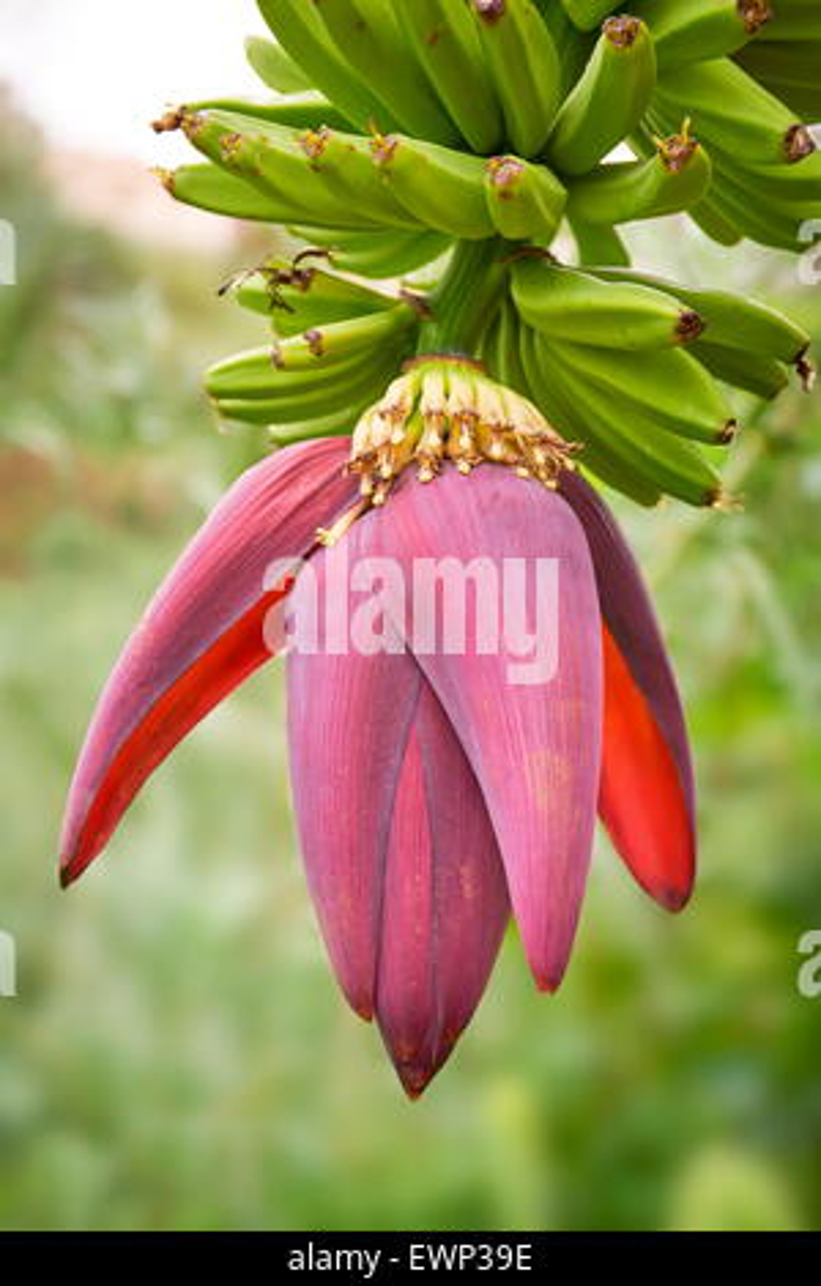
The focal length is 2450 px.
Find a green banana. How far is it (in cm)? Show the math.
Location: (299, 171)
Edges: (181, 119), (414, 222)
Size in the image = √((414 - 181)² + (222 - 119)²) = 255 px
Real size ≈ 10.0 cm
Distance from the camera = focal length × real size / size in the image = 2450 × 10.0 / 255 = 96.1 cm
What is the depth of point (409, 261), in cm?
108.9
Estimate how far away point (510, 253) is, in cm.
102.2
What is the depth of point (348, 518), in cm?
95.1
